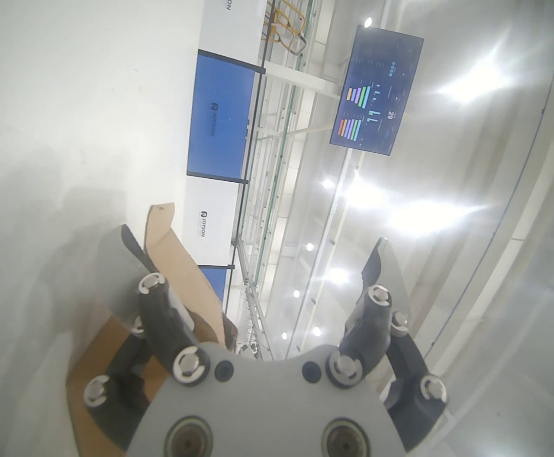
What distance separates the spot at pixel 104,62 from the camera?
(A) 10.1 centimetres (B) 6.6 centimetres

A

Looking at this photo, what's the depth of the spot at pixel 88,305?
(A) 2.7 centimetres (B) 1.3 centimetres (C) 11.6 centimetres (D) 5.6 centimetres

C

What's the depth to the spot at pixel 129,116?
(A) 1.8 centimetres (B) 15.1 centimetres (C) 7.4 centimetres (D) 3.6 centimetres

B

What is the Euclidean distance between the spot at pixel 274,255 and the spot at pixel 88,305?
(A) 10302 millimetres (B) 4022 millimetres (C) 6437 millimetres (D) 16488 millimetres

C

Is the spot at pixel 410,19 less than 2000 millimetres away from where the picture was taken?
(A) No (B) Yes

A

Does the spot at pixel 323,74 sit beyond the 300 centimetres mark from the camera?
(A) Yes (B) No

A

